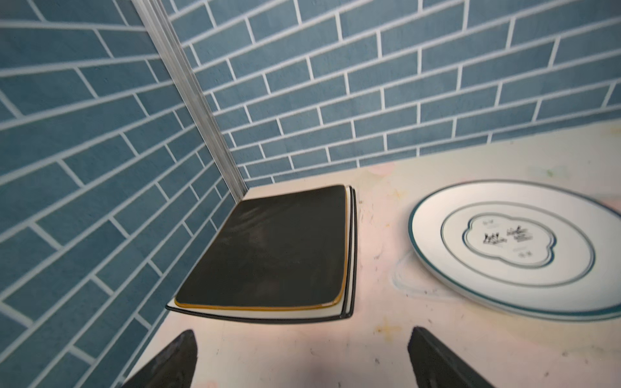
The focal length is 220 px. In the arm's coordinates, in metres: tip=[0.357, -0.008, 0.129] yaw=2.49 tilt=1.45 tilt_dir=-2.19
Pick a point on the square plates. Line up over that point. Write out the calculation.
Square plates: pixel (268, 314)
Going straight down, the gripper lands: below the image
Error right in the image ≈ -0.057 m
Error up in the image ≈ 0.078 m
Image right, in the arm's axes = (cos(yaw), sin(yaw)) = (cos(2.49), sin(2.49)) = (-0.795, 0.606)
Image up, in the arm's axes = (-sin(yaw), cos(yaw)) = (-0.606, -0.795)
Move = error right * image right + error up * image up = -0.057 * (-0.795, 0.606) + 0.078 * (-0.606, -0.795) = (-0.002, -0.097) m
Target = tip + move = (0.357, -0.008) + (-0.002, -0.097) = (0.355, -0.105) m
Distance to move = sqrt((-0.002)^2 + (-0.097)^2) = 0.097 m
Lined up already (within 0.02 m)? 0.097 >= 0.02, so no
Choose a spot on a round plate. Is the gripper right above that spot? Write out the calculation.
Round plate: pixel (514, 248)
Going straight down, the gripper lands: below the image
Error right in the image ≈ 0.208 m
Error up in the image ≈ 0.122 m
Image right, in the arm's axes = (cos(yaw), sin(yaw)) = (cos(2.49), sin(2.49)) = (-0.795, 0.606)
Image up, in the arm's axes = (-sin(yaw), cos(yaw)) = (-0.606, -0.795)
Move = error right * image right + error up * image up = 0.208 * (-0.795, 0.606) + 0.122 * (-0.606, -0.795) = (-0.239, 0.029) m
Target = tip + move = (0.357, -0.008) + (-0.239, 0.029) = (0.118, 0.021) m
Distance to move = sqrt((-0.239)^2 + 0.029^2) = 0.241 m
Lined up (within 0.02 m)? 0.241 >= 0.02, so no
